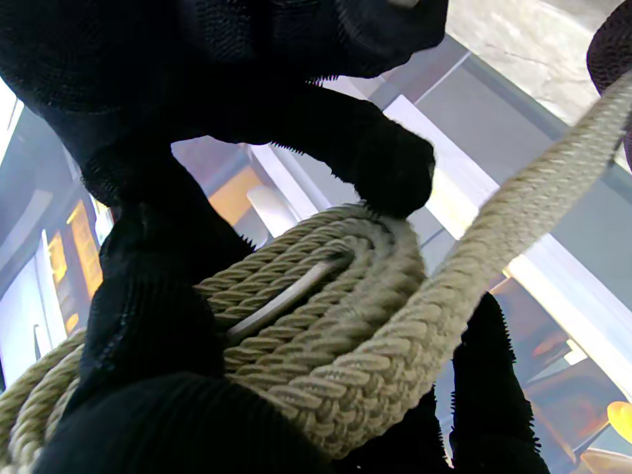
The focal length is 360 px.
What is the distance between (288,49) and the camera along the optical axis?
0.353ft

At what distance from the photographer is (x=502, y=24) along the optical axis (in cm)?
29.3

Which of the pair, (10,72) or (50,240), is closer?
(10,72)

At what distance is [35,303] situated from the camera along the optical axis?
2.711 ft

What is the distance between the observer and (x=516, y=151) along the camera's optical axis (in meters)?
0.383

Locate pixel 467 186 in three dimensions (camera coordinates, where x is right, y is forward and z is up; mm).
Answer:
(167, 397, 55)

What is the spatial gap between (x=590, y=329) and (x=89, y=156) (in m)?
0.402

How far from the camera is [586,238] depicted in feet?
1.114

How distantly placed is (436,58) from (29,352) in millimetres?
989

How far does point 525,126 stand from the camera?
38.4 centimetres

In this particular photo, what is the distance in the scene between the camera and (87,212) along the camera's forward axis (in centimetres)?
77.1

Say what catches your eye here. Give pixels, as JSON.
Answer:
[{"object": "loose beige strand", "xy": [535, 198]}, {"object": "coil", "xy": [319, 330]}]

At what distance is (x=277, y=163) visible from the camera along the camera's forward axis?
1.721 ft

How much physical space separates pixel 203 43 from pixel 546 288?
366 mm

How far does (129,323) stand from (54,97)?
0.254 feet

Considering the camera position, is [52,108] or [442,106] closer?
[52,108]

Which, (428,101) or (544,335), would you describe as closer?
(544,335)

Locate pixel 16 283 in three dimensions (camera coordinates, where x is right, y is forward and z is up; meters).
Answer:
(-0.748, 0.899, -0.116)
